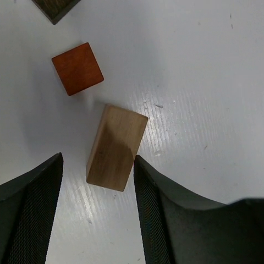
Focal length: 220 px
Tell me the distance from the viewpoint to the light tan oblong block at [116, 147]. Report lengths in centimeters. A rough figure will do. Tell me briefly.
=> About 15 centimeters from the camera.
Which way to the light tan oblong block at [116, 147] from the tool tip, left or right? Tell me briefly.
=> That's right.
